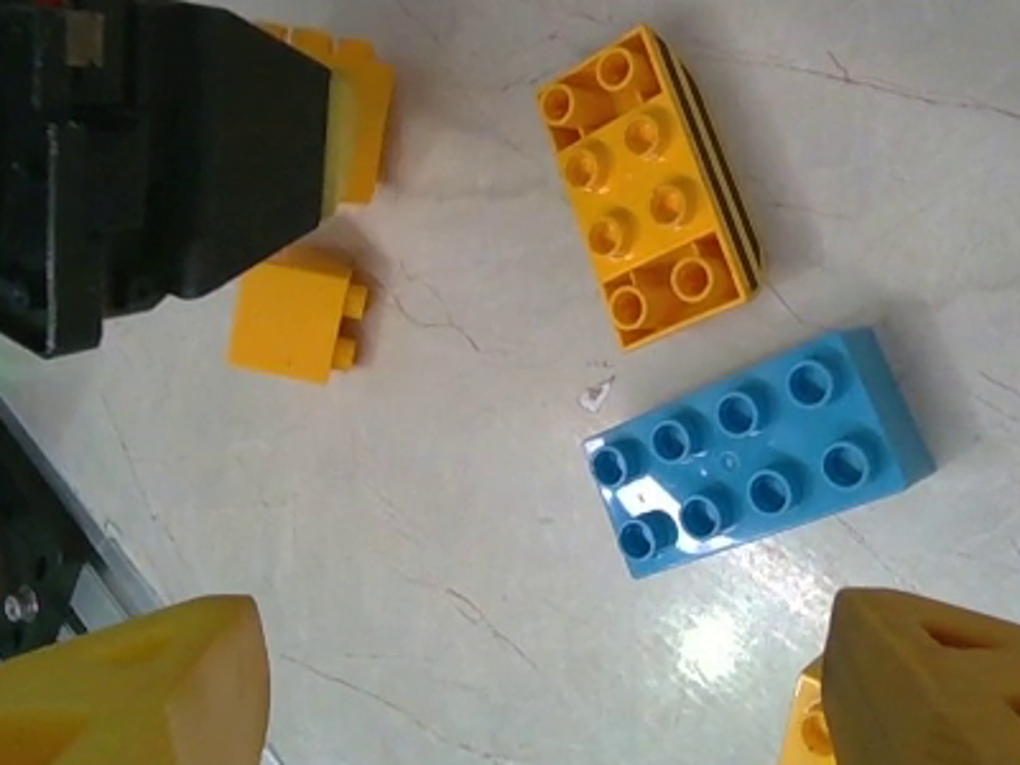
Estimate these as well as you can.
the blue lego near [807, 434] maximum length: 66 mm
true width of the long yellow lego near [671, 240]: 33 mm
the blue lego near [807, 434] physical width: 31 mm
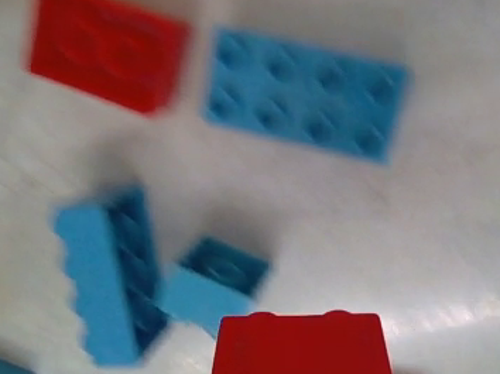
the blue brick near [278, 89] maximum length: 60 mm
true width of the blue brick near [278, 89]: 30 mm
